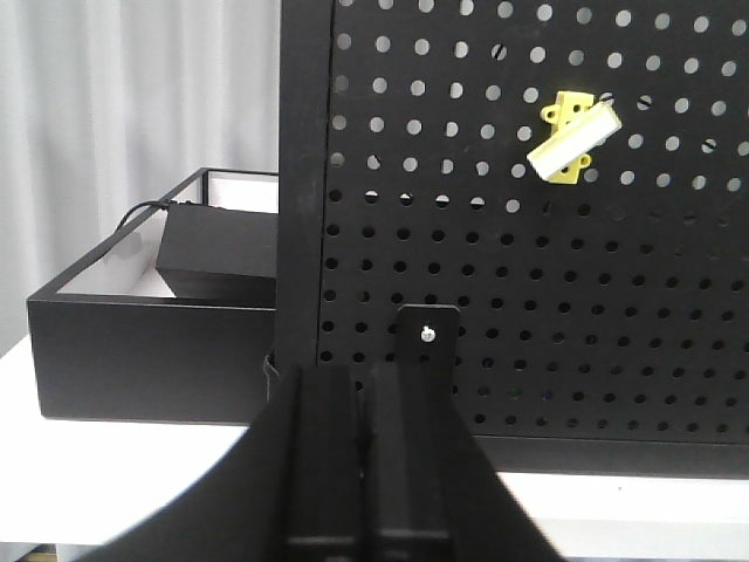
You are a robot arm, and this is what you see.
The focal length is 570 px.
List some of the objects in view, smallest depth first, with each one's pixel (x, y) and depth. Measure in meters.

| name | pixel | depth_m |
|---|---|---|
| yellow plastic bracket | [569, 105] | 0.236 |
| black perforated panel | [612, 305] | 0.271 |
| black open box | [109, 341] | 0.304 |
| black box | [206, 251] | 0.311 |

